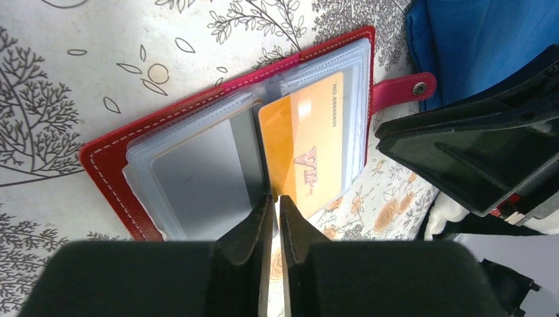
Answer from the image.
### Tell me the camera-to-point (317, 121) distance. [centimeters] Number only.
14.7

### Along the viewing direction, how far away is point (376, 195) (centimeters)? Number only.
27.0

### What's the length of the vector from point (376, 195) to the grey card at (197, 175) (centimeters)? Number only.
20.2

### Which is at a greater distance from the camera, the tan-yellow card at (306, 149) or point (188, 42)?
tan-yellow card at (306, 149)

